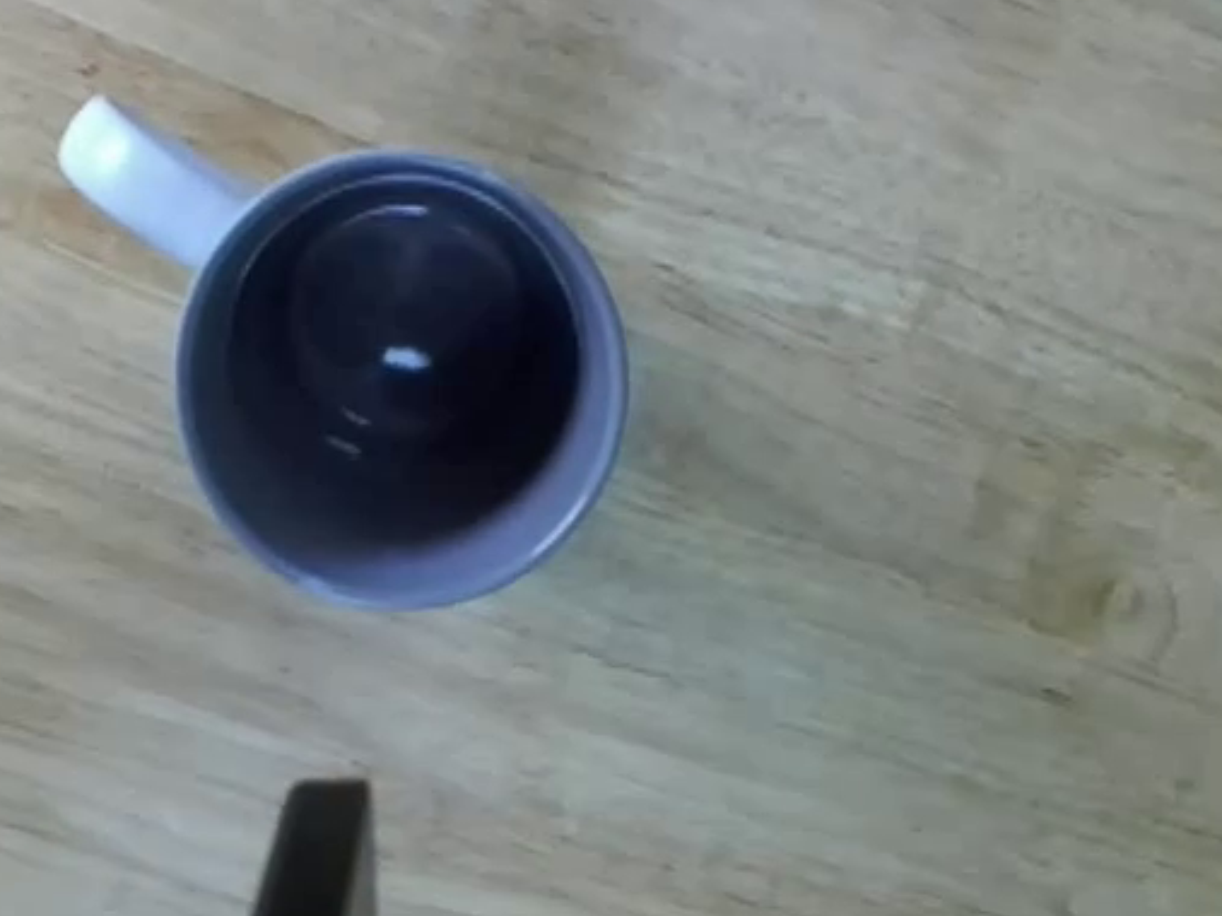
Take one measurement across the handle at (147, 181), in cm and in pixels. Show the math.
True size ≈ 3.8 cm
Endpoints: (68, 129), (225, 233)
Size in the image = √((225 - 68)² + (233 - 129)²) = 188 px
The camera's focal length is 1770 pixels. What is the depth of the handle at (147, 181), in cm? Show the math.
Distance = focal length · true size / size in the image = 1770 · 3.8 / 188 = 35.8 cm
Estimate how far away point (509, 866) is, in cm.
49.6
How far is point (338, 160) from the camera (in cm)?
31.3
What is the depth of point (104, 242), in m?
0.440
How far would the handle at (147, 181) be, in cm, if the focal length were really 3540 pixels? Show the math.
Distance = focal length · true size / size in the image = 3540 · 3.8 / 188 = 71.6 cm
